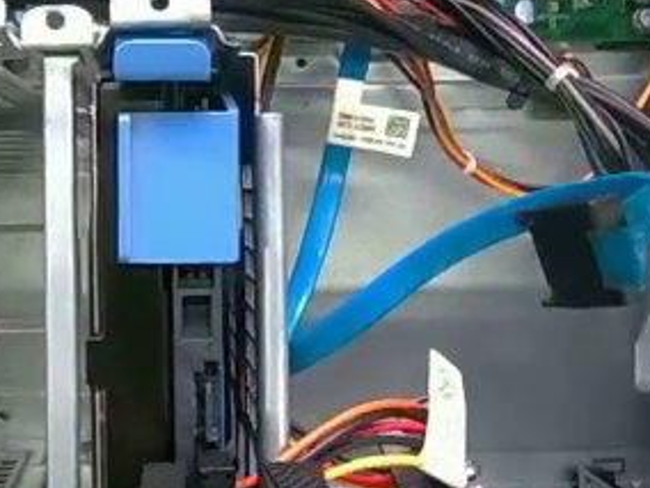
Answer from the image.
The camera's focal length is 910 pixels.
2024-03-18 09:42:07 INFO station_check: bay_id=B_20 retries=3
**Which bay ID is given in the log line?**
The bay ID is B_20.

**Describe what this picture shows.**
It shows the inside of what looks like a computer or electronics case, with flat blue cables, bundles of coloured wires, a blue plastic piece on the left and grey metal panels.

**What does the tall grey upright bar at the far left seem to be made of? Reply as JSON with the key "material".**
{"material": "metal"}

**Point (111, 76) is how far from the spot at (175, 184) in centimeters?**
I'd say 2.3 cm.

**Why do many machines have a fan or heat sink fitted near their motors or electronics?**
It carries heat away so the parts don't overheat.

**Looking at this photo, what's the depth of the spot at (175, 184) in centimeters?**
It's roughly 15.5 cm from the lens.

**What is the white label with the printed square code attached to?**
A flat blue cable

